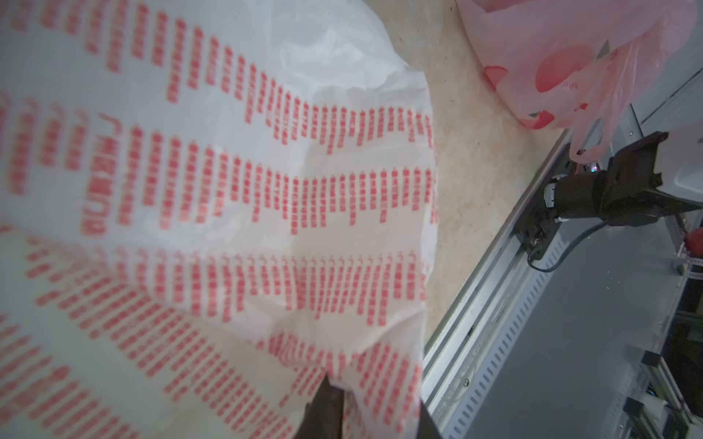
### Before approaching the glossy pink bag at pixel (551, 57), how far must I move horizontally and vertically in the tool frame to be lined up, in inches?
8.4 inches to the right and 5.0 inches up.

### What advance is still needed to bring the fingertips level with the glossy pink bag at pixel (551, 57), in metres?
0.261 metres.

